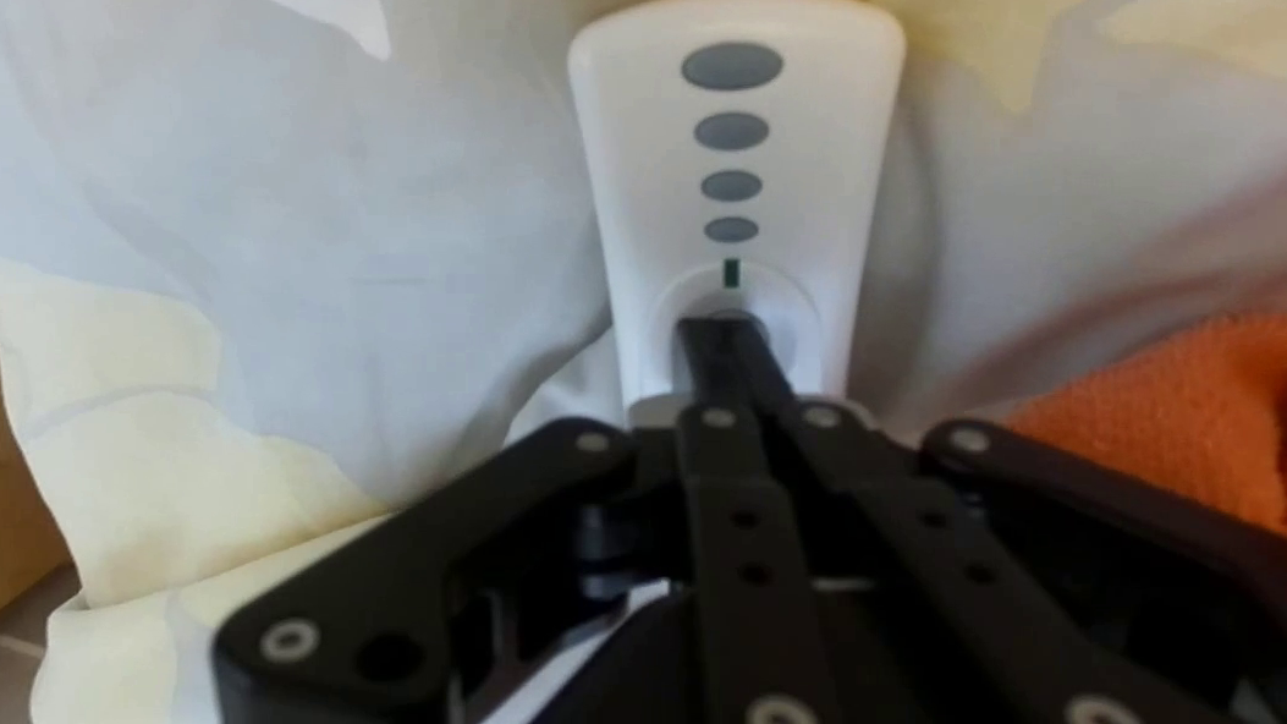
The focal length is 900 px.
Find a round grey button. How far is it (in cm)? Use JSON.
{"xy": [731, 65], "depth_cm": 14.5}
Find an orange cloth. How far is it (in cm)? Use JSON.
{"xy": [1198, 416], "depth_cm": 13.1}
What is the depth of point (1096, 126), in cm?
15.0
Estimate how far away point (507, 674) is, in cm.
10.7
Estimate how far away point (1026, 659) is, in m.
0.074
